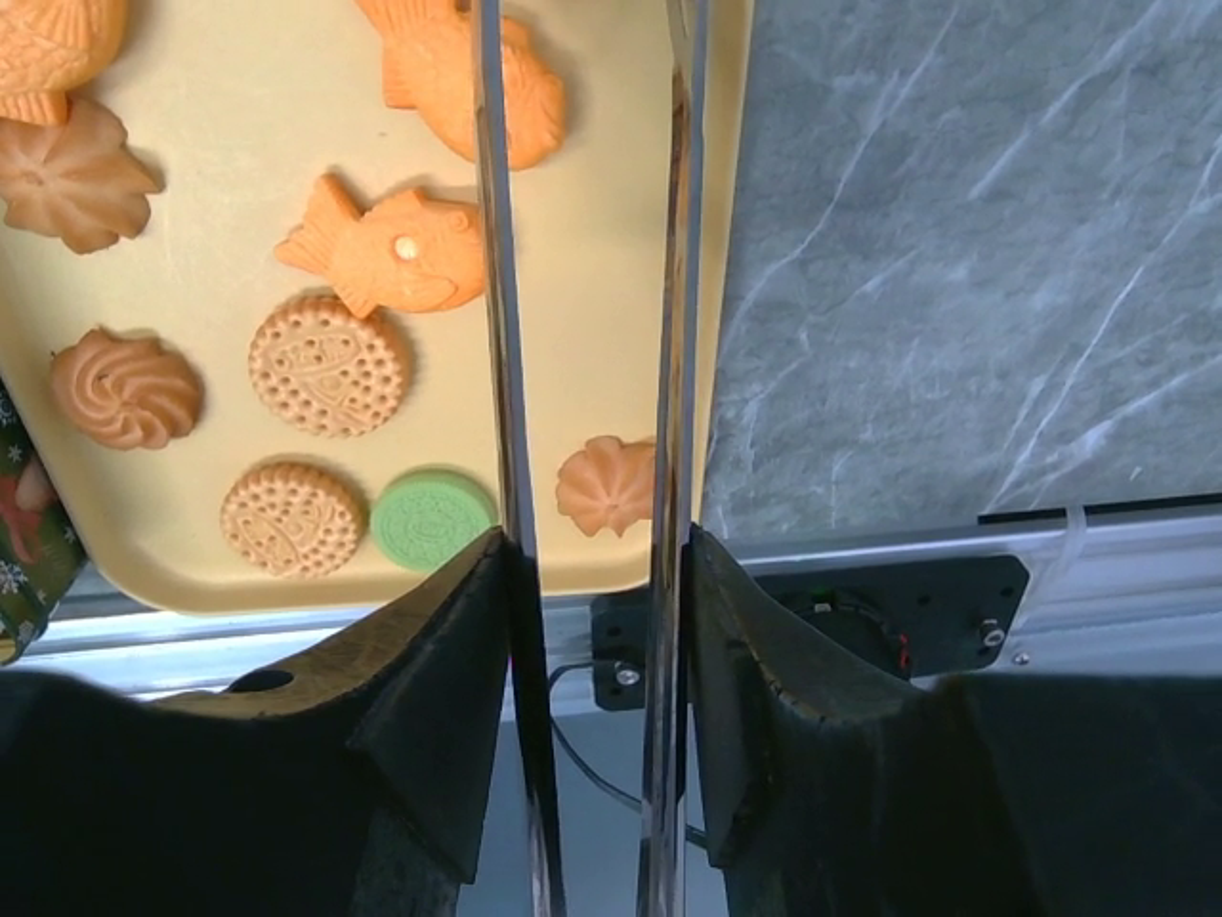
The estimated depth of the golden round cookie seen at x=329, y=367 from the camera is 0.24 m.
The real-world width of the golden round cookie seen at x=329, y=367 is close to 0.05 m.
Between the orange cookie seen at x=134, y=396 and the yellow tray, the lens is nearest to the yellow tray.
